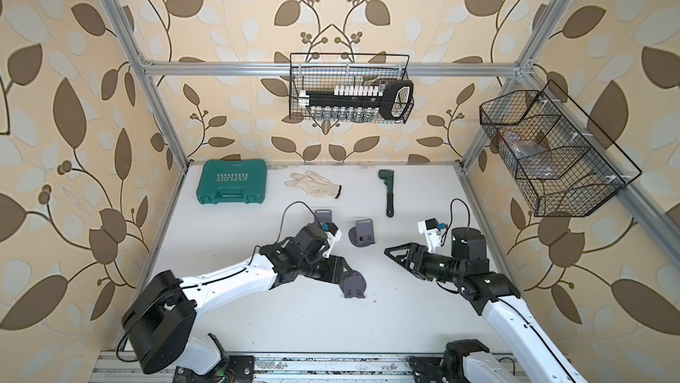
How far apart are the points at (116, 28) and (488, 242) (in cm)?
133.6
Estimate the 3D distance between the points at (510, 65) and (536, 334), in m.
0.82
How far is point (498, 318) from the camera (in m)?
0.53
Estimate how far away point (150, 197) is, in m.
1.02
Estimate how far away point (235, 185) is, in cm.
109.8
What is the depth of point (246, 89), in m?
1.00
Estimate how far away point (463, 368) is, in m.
0.64
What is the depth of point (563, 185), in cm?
75.2
